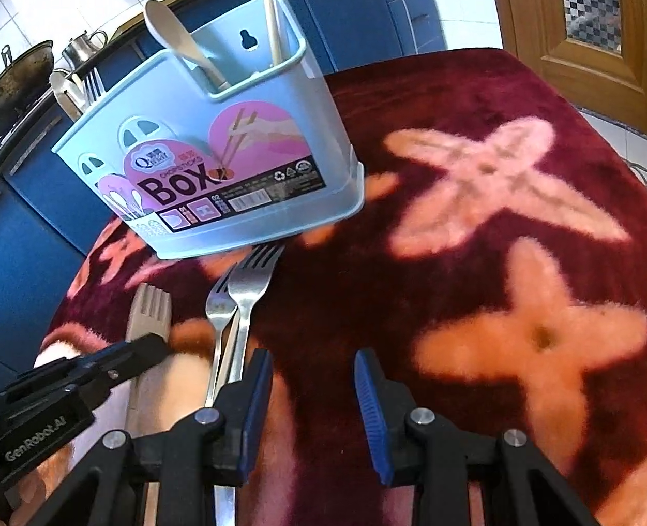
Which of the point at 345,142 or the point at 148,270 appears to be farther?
the point at 148,270

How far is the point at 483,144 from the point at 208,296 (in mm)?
211

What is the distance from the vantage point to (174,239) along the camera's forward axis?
231mm

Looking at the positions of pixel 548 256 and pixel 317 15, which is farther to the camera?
pixel 317 15

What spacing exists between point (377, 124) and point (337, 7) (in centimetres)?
81.4

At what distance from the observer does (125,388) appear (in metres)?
0.17

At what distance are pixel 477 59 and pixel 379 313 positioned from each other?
340mm

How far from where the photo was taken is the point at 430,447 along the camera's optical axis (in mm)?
65

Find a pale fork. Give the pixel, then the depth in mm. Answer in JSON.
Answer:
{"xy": [151, 311], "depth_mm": 174}

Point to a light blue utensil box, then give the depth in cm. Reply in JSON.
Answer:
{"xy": [218, 166], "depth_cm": 16.9}

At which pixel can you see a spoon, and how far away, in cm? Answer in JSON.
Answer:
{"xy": [171, 34], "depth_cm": 13.7}

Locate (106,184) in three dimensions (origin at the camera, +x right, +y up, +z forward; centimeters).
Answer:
(-15.3, 5.8, 18.2)

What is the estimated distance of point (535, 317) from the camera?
11.2 centimetres

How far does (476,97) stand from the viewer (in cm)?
23.7

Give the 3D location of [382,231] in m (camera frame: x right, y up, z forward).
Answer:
(0.033, 0.018, 0.178)

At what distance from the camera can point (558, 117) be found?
0.613ft

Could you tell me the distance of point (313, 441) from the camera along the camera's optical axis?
0.12m

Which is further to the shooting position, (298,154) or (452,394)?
(298,154)

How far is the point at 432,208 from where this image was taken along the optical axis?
175mm

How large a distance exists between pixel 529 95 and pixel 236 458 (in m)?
0.33
